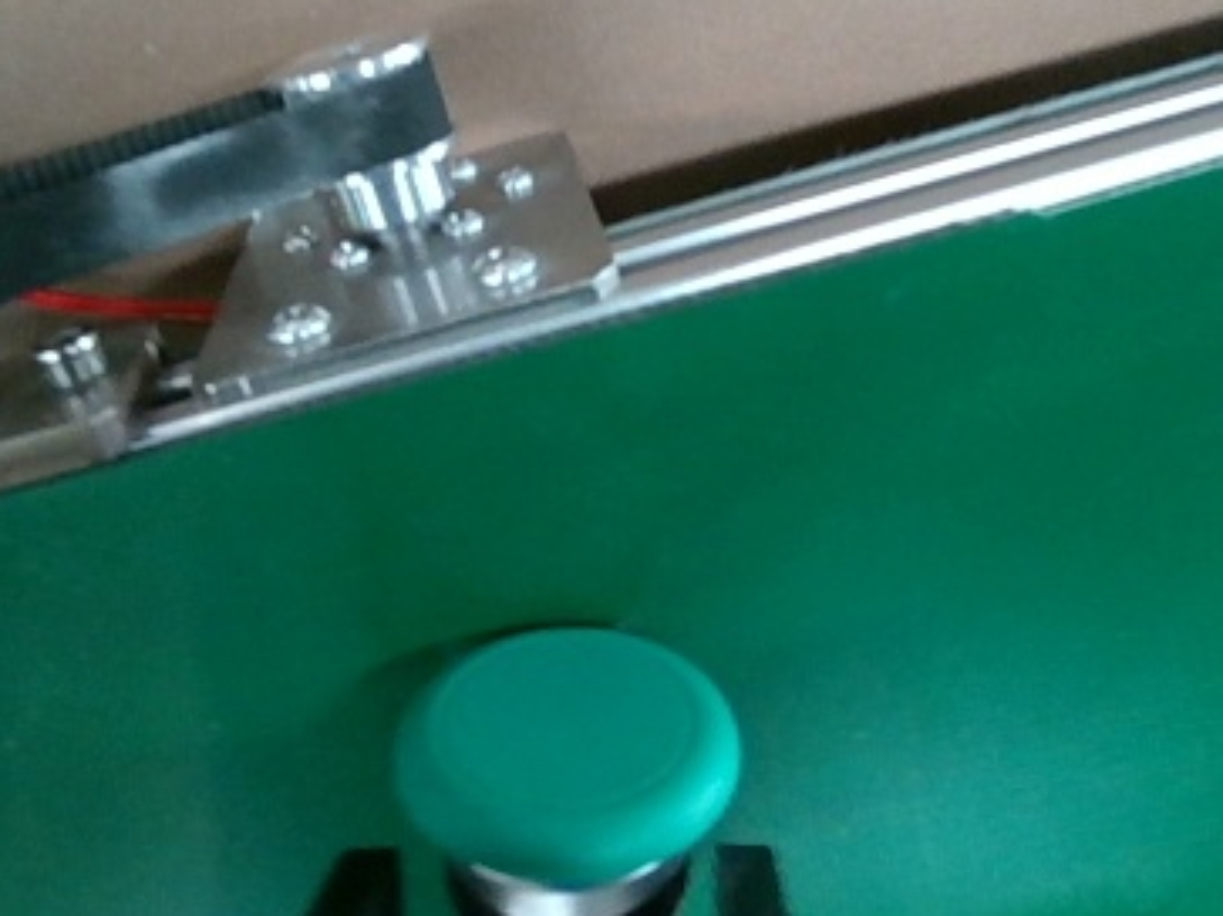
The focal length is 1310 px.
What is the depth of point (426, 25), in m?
0.19
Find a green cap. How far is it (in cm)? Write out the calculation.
Position in the image: (574, 752)
Edges: (395, 759), (739, 759)
Apparent size = 739 - 395 = 344 px
True size ≈ 3.8 cm
Distance = focal length × true size / apparent size = 1310 × 3.8 / 344 = 14.5 cm
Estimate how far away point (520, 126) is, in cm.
20.1
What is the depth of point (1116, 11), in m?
0.21
